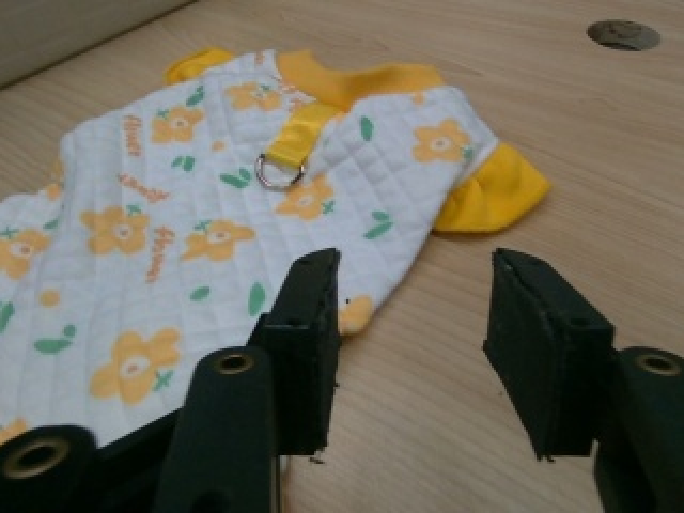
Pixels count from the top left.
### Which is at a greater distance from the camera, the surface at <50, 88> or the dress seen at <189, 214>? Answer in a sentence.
The surface at <50, 88> is further away.

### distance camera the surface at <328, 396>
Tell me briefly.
About 8.3 cm.

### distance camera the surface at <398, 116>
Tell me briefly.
Somewhere near 22.1 cm.

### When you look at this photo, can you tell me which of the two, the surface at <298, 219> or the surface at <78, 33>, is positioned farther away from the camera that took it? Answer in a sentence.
The farther one is the surface at <78, 33>.

